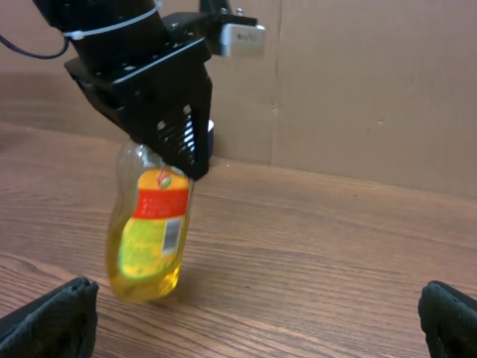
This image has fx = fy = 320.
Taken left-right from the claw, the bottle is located 91 mm to the left.
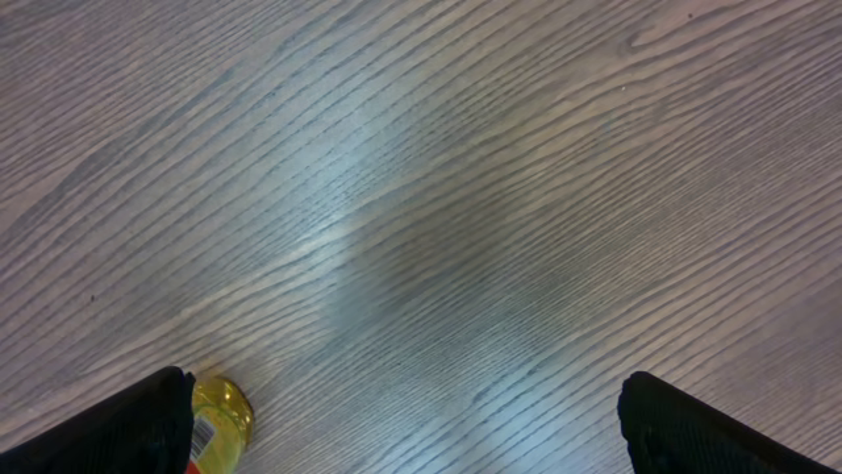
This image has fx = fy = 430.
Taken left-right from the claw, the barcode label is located 130 mm to the left.
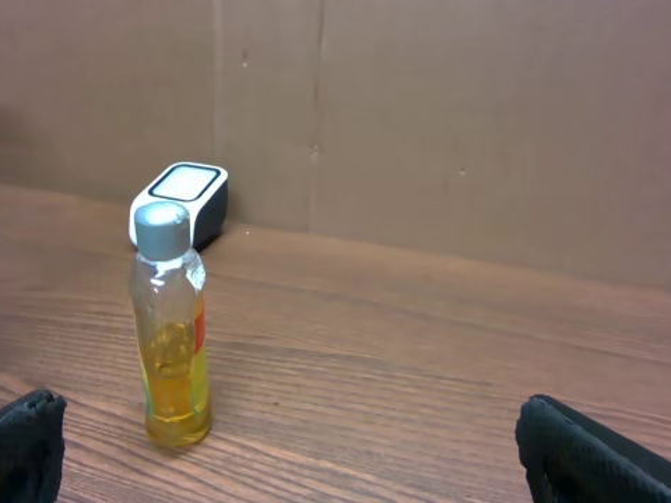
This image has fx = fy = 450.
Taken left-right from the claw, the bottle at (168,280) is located 78 mm to the left.
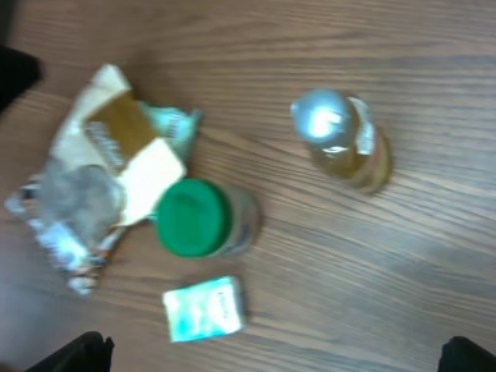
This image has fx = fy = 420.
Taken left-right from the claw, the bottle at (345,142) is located 33 mm to the right.
